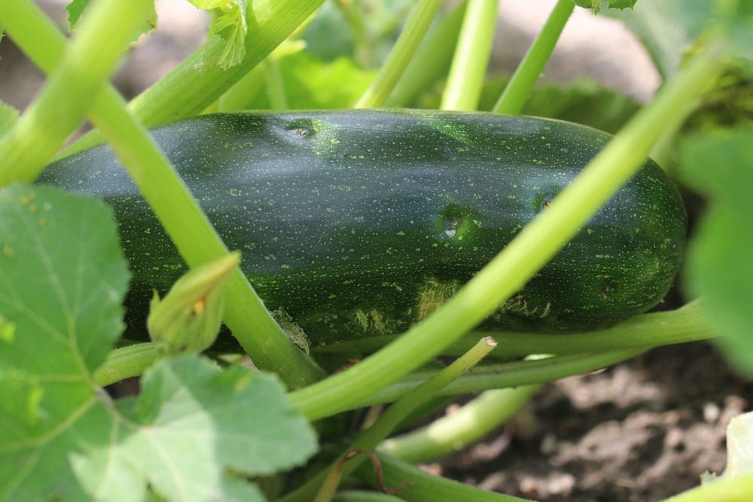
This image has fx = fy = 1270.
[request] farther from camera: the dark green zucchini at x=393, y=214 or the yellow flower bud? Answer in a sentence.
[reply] Seen from the camera, of the dark green zucchini at x=393, y=214 and the yellow flower bud the further one is the dark green zucchini.
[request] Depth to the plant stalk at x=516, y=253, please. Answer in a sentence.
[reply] The camera is separated from the plant stalk at x=516, y=253 by 46.3 cm.
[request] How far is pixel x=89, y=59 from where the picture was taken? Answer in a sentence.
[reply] The camera's distance to pixel x=89, y=59 comes out to 44.8 cm.
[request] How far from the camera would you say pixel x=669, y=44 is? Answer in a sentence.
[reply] The z-distance from the camera to pixel x=669, y=44 is 79.0 cm.
